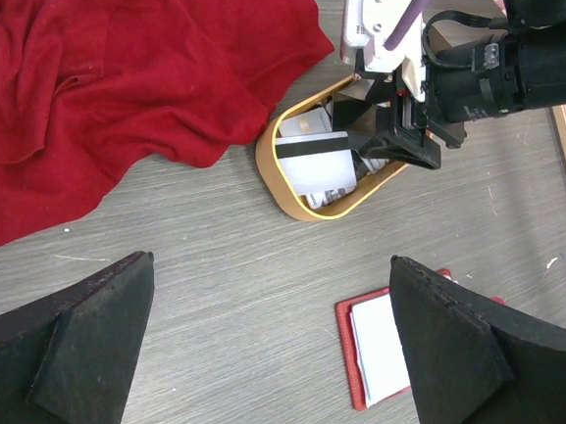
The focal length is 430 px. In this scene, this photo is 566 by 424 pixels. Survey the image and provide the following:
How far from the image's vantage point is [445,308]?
0.099 metres

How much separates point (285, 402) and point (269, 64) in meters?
0.306

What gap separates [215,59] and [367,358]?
306 mm

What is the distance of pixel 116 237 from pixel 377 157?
23.8 centimetres

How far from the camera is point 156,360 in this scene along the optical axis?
0.323m

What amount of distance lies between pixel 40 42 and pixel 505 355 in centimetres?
31.6

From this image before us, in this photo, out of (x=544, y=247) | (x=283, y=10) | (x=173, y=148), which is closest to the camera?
(x=173, y=148)

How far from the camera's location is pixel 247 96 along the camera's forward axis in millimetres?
362

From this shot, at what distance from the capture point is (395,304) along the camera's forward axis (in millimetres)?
139

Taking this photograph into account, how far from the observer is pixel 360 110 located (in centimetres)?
40.6

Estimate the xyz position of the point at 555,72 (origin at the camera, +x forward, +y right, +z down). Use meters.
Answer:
(0.262, 0.169, -0.086)

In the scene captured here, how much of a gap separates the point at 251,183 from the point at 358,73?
0.148 meters

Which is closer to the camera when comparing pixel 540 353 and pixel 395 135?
pixel 540 353

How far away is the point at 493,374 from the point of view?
0.254ft

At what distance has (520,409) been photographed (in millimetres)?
70

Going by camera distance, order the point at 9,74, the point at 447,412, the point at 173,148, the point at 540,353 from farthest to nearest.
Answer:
the point at 173,148 → the point at 9,74 → the point at 447,412 → the point at 540,353

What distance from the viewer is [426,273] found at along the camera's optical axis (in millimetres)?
116

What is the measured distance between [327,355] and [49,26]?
1.136 ft

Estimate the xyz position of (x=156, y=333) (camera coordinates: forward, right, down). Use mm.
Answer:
(326, -98, 94)

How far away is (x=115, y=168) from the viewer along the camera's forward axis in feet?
0.986

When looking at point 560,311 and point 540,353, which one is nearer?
point 540,353

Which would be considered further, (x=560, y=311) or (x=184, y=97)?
(x=560, y=311)

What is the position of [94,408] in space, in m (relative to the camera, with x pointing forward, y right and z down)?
(0.100, -0.045, 0.047)
